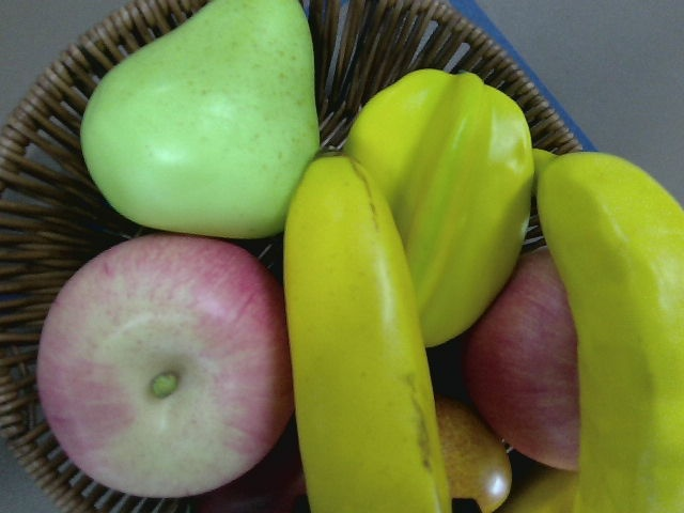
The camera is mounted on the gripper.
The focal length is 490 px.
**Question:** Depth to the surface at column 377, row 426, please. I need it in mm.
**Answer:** 112 mm.

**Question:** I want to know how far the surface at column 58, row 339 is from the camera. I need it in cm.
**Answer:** 13.6 cm.

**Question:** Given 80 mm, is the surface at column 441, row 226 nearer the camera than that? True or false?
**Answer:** False.

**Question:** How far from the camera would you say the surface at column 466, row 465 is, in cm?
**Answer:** 16.4 cm.

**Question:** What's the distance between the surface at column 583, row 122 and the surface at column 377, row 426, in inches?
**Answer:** 8.0 in.

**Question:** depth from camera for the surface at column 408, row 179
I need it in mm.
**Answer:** 145 mm.

